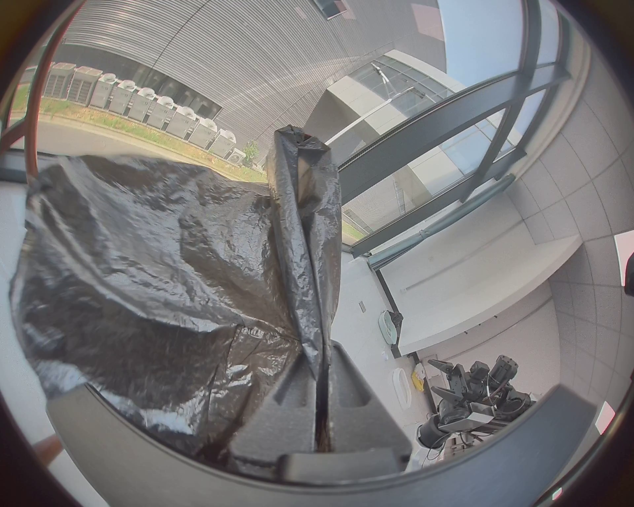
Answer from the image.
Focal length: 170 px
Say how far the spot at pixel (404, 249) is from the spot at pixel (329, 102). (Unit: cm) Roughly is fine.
257
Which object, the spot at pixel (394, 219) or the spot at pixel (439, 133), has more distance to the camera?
spot at pixel (394, 219)
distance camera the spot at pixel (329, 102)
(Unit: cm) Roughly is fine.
50
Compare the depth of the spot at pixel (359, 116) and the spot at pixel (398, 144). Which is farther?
spot at pixel (398, 144)
